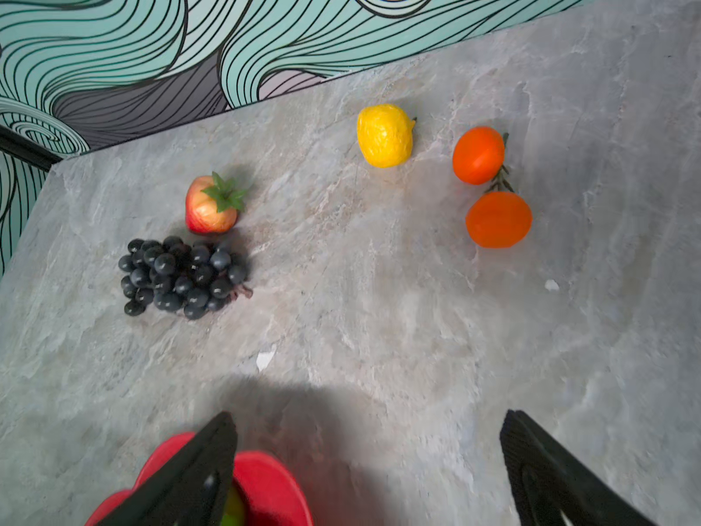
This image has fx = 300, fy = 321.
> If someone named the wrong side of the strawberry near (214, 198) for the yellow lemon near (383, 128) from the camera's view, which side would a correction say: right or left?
Right.
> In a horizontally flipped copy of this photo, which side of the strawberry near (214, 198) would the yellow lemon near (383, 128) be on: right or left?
Left.
